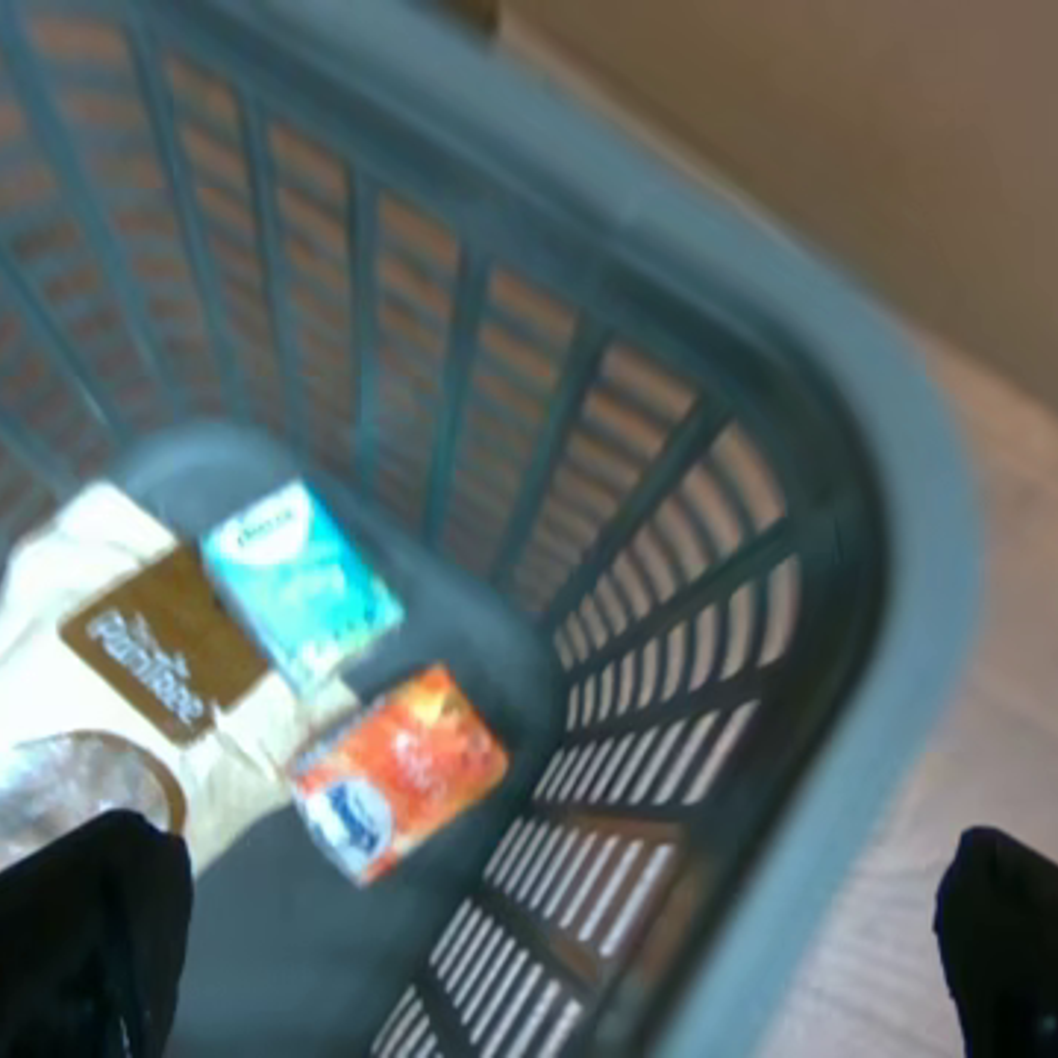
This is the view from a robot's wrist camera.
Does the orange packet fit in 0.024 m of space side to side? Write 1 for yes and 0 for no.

0

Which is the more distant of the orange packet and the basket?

orange packet

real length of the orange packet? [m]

0.077

